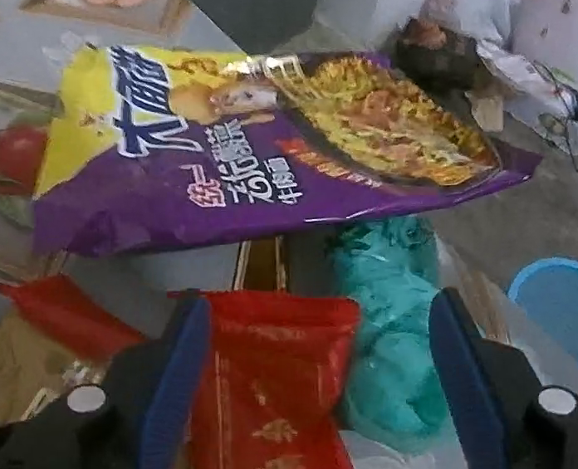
nearer the camera, the point at (560,145) or the point at (306,279): The point at (306,279).
depth of the point at (499,35): 132 centimeters.
the point at (20,149) depth value: 24 centimeters.
larger camera distance the point at (488,91) or the point at (30,166): The point at (488,91).
spatial distance the point at (409,14) to the point at (560,145): 57 centimeters.
